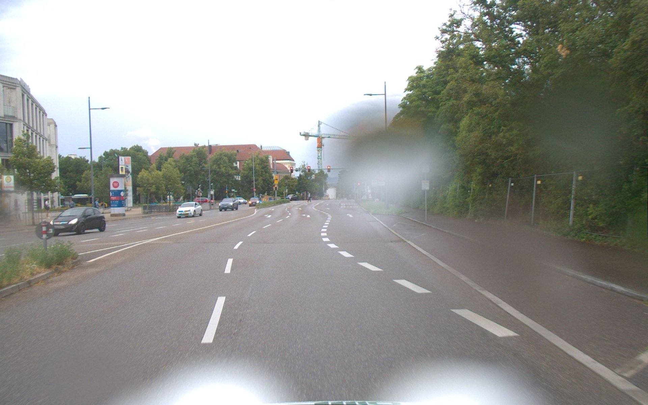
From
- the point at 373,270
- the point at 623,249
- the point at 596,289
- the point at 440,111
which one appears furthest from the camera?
the point at 440,111

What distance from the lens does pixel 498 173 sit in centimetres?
2762

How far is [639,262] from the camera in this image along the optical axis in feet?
35.4

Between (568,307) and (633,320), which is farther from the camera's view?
(568,307)

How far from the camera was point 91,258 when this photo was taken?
14672 mm

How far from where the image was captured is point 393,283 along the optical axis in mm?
9806

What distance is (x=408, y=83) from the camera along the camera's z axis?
46956 mm

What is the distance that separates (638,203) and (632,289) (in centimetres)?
657

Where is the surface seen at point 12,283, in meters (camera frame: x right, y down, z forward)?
(-5.49, 1.40, 9.45)

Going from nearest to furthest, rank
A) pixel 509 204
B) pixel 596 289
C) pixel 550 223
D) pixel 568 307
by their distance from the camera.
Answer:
pixel 568 307 < pixel 596 289 < pixel 550 223 < pixel 509 204

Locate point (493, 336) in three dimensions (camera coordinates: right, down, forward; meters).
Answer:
(1.82, 1.46, 6.05)

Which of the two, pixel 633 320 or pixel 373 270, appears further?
pixel 373 270

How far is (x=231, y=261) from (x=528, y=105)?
46.1 feet

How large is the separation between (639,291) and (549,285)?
1.45m

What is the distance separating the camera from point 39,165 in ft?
131

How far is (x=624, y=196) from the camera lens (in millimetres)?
13886

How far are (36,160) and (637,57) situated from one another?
131 feet

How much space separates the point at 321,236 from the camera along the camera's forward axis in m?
22.3

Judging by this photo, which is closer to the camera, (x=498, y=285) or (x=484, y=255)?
(x=498, y=285)

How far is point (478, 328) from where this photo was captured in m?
6.61

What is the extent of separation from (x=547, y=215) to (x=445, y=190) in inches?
790

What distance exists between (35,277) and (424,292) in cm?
717

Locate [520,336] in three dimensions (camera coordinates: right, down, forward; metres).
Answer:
(2.09, 1.43, 5.97)
